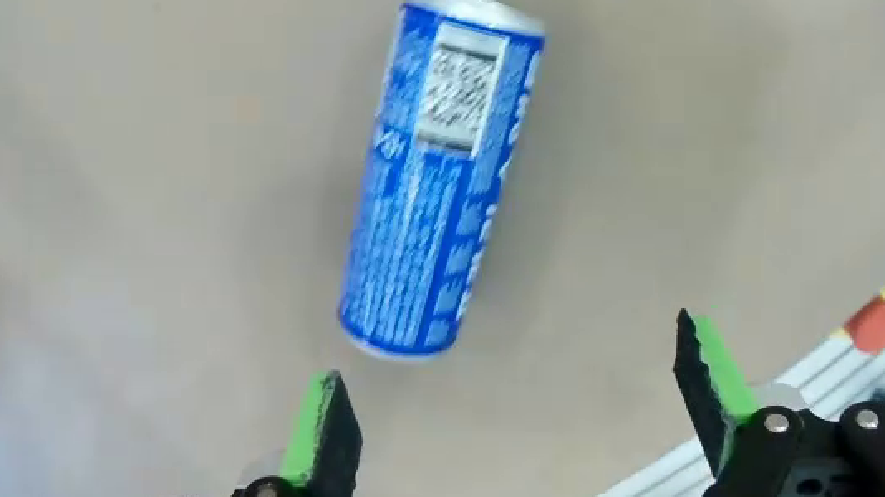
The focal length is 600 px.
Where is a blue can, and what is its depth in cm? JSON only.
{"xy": [466, 52], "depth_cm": 19.2}
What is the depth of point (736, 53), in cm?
23.6
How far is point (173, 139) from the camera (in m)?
0.252
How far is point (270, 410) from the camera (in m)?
0.303
